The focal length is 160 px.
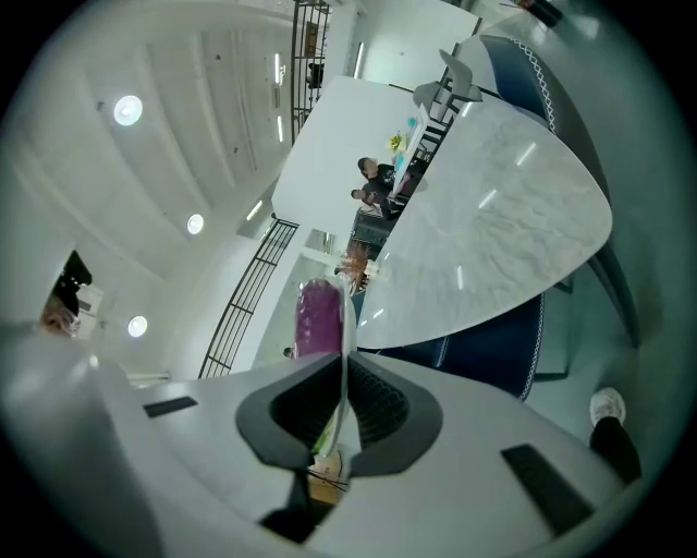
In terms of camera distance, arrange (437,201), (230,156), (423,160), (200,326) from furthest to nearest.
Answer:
1. (230,156)
2. (200,326)
3. (423,160)
4. (437,201)

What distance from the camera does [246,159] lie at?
213.55 inches

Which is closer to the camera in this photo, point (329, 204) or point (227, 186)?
point (329, 204)

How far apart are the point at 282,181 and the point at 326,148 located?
5.706 ft

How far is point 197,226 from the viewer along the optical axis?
356.2cm

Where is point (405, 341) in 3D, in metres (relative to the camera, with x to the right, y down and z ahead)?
(0.153, 0.171, 0.397)

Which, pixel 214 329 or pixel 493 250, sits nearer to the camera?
pixel 493 250

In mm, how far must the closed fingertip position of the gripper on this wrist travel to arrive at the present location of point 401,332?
388

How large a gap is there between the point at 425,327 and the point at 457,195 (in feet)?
1.071

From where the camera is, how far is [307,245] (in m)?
5.402

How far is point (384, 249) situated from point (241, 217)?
624.2 centimetres

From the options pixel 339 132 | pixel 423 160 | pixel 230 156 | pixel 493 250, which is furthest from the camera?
pixel 230 156

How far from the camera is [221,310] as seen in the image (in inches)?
162.80

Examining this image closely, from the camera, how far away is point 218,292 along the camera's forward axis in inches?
168.78

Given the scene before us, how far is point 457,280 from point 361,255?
764 millimetres

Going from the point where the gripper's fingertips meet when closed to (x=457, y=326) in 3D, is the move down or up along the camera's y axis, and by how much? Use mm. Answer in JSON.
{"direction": "down", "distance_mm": 30}

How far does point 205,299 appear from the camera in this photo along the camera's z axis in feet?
13.556

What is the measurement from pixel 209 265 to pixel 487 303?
639.5cm

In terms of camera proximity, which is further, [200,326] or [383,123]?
[200,326]

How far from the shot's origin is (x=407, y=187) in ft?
5.998

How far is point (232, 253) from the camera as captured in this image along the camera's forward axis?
15.796 ft

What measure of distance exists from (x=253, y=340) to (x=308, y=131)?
5.156m

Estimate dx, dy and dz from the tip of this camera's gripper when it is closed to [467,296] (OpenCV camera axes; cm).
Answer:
(20.6, -1.8, 12.8)

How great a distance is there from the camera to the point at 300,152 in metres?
3.110

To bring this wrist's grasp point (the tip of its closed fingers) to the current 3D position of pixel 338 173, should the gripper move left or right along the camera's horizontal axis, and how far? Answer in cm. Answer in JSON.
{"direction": "left", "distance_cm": 18.4}

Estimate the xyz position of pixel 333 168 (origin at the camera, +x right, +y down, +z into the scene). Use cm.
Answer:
(-28.4, -238.6, 327.7)

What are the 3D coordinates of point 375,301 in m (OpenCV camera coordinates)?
(0.156, 0.139, 0.884)
